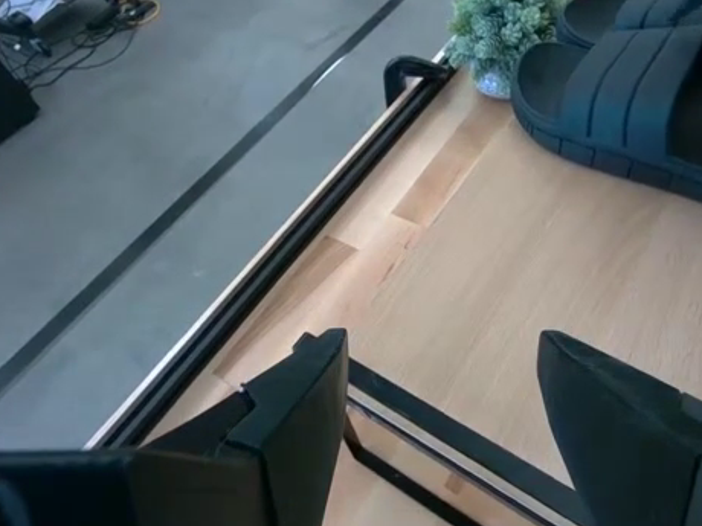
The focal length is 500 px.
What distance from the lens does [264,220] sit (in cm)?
177.3

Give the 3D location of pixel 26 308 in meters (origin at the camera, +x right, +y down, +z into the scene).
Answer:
(-1.078, 0.153, 1.754)

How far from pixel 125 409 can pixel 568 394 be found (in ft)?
1.41

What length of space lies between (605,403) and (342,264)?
1.392 feet

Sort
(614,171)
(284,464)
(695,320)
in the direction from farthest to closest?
(614,171) > (695,320) > (284,464)

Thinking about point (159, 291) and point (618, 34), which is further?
point (159, 291)

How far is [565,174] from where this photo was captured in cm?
31.9

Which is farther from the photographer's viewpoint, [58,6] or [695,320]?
[58,6]

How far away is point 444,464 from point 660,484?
18.7 cm

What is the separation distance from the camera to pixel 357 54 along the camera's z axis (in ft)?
7.57

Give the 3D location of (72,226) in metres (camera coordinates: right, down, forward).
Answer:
(-1.039, -0.137, 1.955)

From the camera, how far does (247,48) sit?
2495 mm

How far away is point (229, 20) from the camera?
2.69 meters

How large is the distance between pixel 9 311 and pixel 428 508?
1.84 metres

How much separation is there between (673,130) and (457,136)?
0.995 ft

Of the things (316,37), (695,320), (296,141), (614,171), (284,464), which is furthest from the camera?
(316,37)

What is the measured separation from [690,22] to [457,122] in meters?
0.30

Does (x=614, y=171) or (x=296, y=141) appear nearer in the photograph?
(x=614, y=171)

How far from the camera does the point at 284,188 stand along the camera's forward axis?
6.072 ft

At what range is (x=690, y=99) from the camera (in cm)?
30.0

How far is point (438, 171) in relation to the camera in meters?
0.55

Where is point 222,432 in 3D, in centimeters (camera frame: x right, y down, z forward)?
(-1.6, 2.1, 6.3)

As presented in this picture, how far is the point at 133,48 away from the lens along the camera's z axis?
268.0cm
